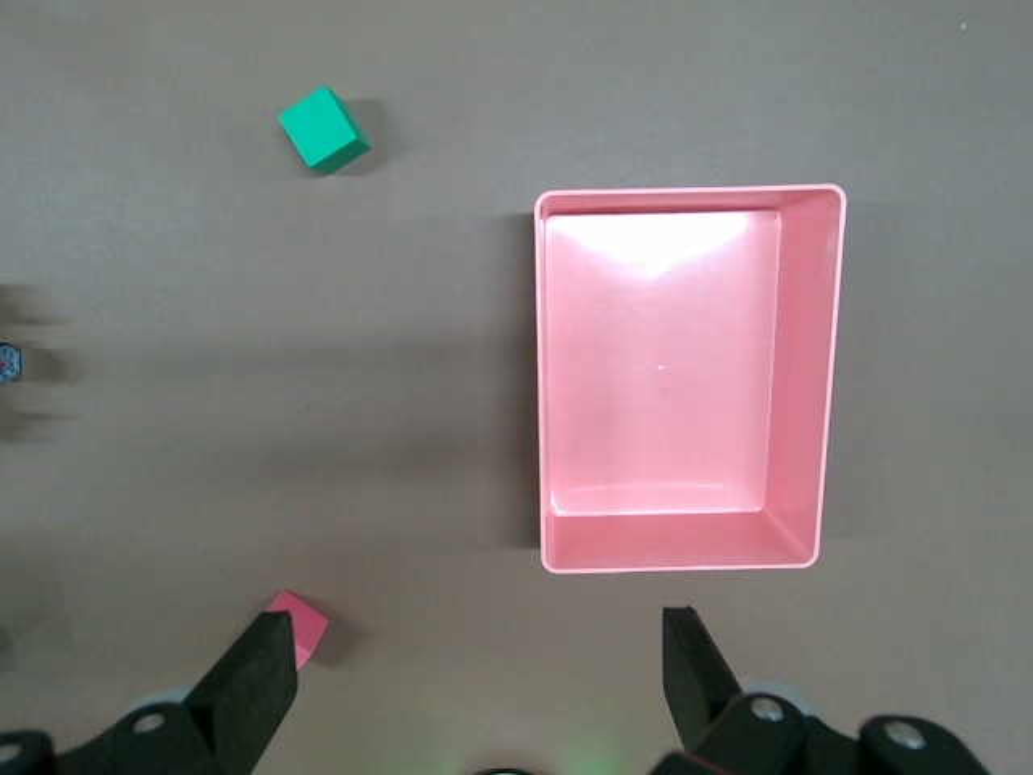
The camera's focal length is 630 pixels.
grip width for the green cube near <320, 128>:
2 inches.
the green cube near <320, 128> depth:
20 inches.
the pink bin near <690, 299> to the pink cube near <310, 622> straight line:
20 inches.
the pink bin near <690, 299> depth from viewpoint:
23 inches.
estimated depth of the pink cube near <310, 622>:
26 inches.
